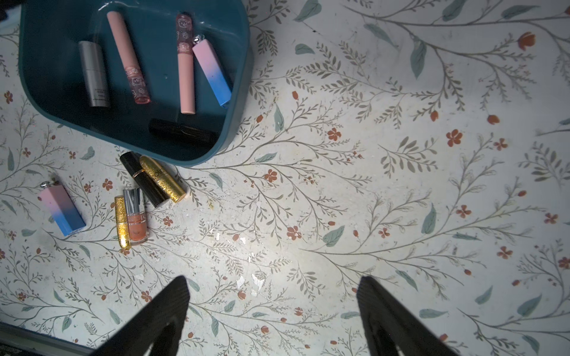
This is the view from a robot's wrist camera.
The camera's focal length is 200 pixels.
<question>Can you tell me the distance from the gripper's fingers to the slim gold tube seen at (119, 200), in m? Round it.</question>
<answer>About 0.28 metres.</answer>
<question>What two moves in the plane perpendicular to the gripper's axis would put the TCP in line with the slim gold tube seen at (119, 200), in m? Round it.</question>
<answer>0.22 metres left; 0.07 metres down.</answer>
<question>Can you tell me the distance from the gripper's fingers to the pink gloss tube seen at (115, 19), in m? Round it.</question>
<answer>About 0.33 metres.</answer>
